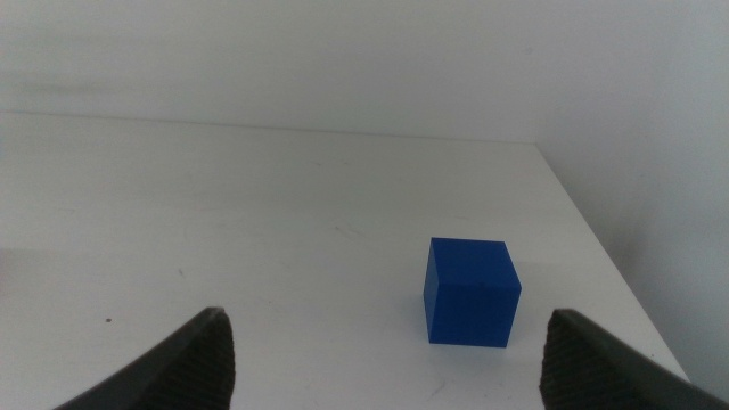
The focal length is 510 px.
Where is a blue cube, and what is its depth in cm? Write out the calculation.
Pixel: (472, 289)
Opposite edges: (469, 345), (475, 241)
Span in the image = sqrt((475 - 469)^2 + (345 - 241)^2) = 104 px
Real span ≈ 7.0 cm
Depth = focal length * real span / span in the image = 510 * 7.0 / 104 = 34.3 cm
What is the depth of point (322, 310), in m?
0.365
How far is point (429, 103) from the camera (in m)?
0.636
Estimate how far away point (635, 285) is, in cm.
63.8
